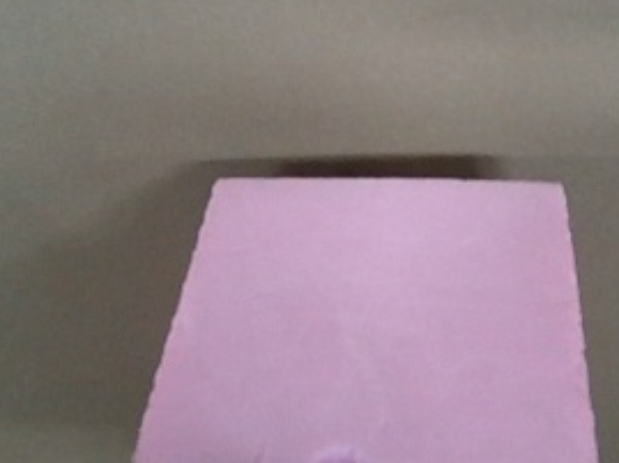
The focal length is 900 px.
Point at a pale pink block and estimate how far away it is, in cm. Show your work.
Pixel: (367, 452)
Endpoints: (143, 422), (592, 422)
Size in pixels = 592 - 143 = 449 px
Real size ≈ 6.1 cm
Depth = focal length * real size / size in pixels = 900 * 6.1 / 449 = 12.2 cm
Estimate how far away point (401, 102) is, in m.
0.171
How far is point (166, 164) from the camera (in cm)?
17.0
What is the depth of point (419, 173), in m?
0.178
